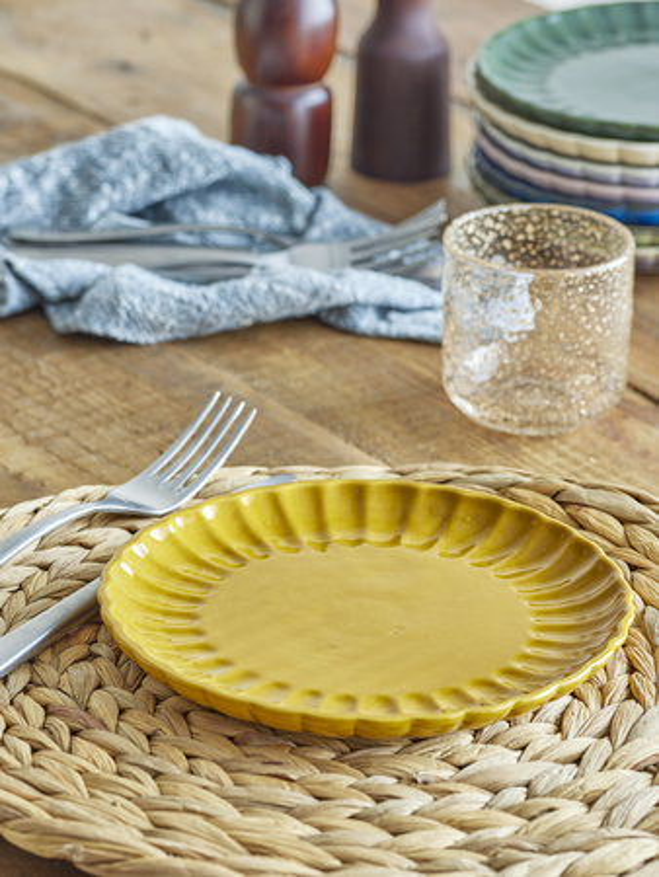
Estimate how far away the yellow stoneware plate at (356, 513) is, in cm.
80.9
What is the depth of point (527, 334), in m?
1.012
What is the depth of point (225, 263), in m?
1.140
